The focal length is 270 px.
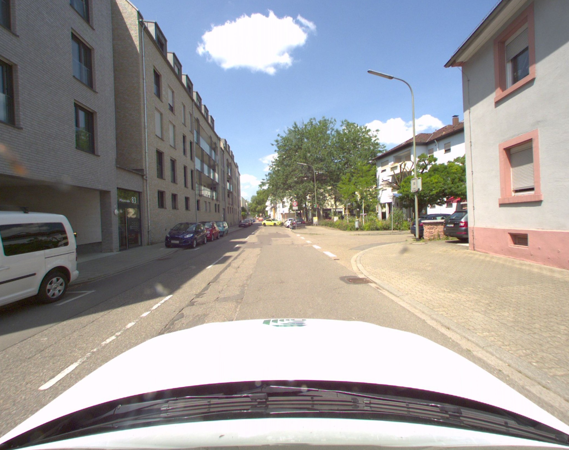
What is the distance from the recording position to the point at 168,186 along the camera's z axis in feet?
67.1

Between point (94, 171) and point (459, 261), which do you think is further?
point (94, 171)

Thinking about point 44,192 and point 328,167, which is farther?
point 328,167

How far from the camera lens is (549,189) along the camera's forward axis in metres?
6.41

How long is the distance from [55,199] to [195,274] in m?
10.4

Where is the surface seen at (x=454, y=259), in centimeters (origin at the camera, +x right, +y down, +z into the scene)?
(498, 101, 797)

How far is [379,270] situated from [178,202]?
19370 millimetres

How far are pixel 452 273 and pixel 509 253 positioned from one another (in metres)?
2.72

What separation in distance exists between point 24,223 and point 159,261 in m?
5.96

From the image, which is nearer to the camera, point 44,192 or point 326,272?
point 326,272

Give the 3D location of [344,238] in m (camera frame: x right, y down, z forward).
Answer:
(4.06, 0.89, 18.45)

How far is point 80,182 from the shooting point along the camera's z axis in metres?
10.9

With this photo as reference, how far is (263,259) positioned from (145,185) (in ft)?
36.5

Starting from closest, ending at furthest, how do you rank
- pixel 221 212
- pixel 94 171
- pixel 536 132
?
pixel 536 132 < pixel 94 171 < pixel 221 212

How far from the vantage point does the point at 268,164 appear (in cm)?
4565

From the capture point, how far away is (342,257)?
973 cm

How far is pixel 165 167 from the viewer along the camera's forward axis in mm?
19934

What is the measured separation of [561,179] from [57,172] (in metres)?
15.1

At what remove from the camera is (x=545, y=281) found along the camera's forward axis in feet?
17.4

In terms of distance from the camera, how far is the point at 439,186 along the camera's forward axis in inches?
823

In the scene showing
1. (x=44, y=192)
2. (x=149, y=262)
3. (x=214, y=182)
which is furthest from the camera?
(x=214, y=182)

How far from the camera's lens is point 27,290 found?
4.85 metres

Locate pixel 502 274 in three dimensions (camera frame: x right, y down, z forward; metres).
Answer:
(4.80, 1.07, 5.99)
